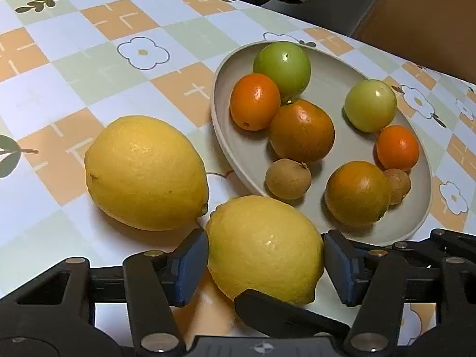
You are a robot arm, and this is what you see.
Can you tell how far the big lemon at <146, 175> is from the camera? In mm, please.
155mm

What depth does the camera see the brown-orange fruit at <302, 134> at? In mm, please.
226mm

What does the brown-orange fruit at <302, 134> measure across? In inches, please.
1.7in

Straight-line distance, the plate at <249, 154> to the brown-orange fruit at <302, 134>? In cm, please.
4.1cm

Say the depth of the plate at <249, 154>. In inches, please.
9.6in

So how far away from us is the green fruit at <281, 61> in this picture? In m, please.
0.261m

